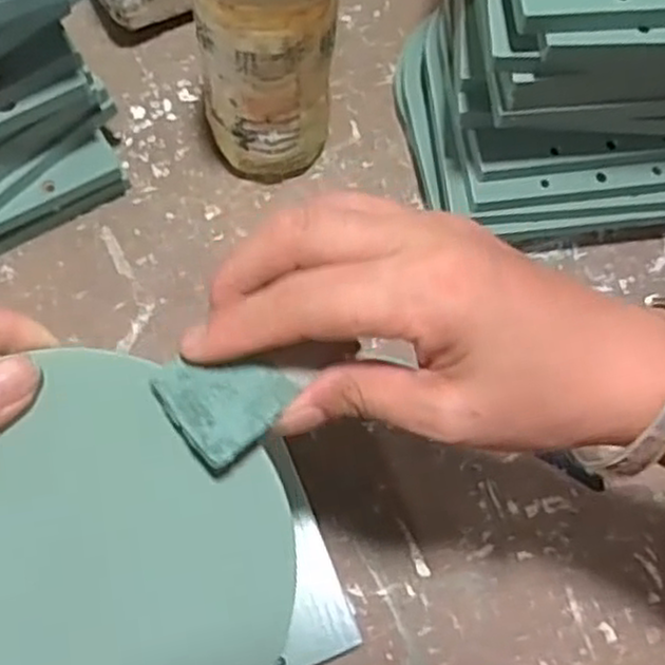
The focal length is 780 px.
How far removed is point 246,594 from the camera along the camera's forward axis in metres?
0.26

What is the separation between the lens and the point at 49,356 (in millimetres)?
240

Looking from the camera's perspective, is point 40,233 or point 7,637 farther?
point 40,233

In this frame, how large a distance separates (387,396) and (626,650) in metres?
0.27

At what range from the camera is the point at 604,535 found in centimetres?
42.9

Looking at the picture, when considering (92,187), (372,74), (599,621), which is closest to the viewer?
(599,621)

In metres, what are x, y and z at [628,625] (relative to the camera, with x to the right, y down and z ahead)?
(0.158, 0.156, 0.414)

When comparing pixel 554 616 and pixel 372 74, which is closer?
pixel 554 616

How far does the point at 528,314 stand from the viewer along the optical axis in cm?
22.1

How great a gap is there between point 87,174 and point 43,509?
26.8 centimetres

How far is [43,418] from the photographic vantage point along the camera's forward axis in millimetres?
242

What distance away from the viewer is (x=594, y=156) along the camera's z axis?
16.82 inches

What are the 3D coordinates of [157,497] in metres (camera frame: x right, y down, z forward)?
(-0.057, 0.054, 0.252)

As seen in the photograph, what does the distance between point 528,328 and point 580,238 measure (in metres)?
0.29

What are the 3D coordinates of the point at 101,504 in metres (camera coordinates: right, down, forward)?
(-0.074, 0.055, 0.249)

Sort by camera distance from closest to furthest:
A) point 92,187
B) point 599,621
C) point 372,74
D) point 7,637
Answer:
point 7,637
point 599,621
point 92,187
point 372,74

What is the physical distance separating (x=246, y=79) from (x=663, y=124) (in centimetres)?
21.8

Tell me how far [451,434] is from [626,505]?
0.814ft

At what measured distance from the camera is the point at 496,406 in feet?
0.74

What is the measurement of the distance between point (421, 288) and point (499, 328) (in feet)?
0.08

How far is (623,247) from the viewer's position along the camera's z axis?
1.591 ft

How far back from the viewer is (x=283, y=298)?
22.1 cm

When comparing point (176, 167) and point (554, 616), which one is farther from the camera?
point (176, 167)
